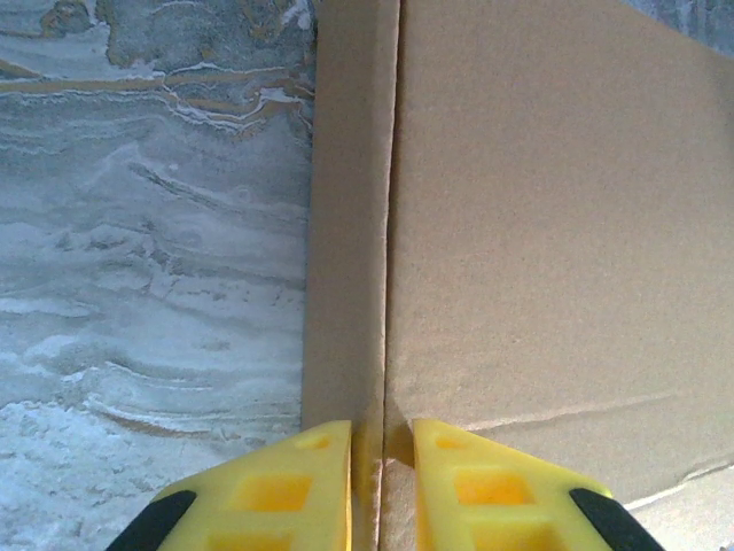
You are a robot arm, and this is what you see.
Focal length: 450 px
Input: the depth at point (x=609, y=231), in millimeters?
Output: 120 mm
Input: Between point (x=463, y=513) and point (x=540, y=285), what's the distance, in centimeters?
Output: 6.5 cm
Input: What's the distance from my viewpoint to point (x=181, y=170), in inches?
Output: 4.2 in
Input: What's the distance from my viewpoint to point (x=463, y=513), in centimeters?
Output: 5.8 cm
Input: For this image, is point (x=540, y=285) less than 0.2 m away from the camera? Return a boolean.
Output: True
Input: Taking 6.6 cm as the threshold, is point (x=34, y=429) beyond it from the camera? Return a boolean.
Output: True
